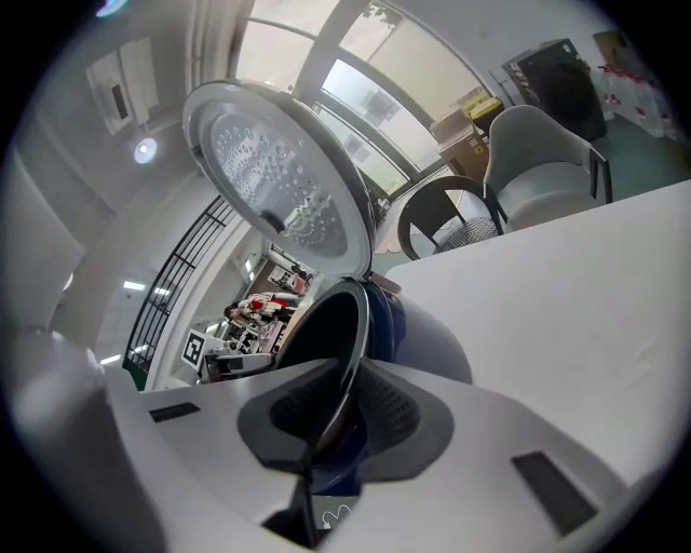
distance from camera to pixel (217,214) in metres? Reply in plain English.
Pixel (217,214) is at a depth of 4.48 meters.
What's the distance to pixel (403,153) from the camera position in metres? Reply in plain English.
The distance between the lens and pixel (403,153) is 3.01 meters.
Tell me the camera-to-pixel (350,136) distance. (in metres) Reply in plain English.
The range from the camera to pixel (350,136) is 3.06 meters.
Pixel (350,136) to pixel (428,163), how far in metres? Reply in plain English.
As the crow flies, pixel (350,136) to pixel (428,163) is 1.87 meters.
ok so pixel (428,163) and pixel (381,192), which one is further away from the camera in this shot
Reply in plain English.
Of pixel (428,163) and pixel (381,192), the one sitting further away is pixel (381,192).
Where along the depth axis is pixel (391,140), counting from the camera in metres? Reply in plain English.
The camera is separated from pixel (391,140) by 2.86 meters.
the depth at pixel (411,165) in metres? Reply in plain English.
The distance between the lens and pixel (411,165) is 3.15 meters.
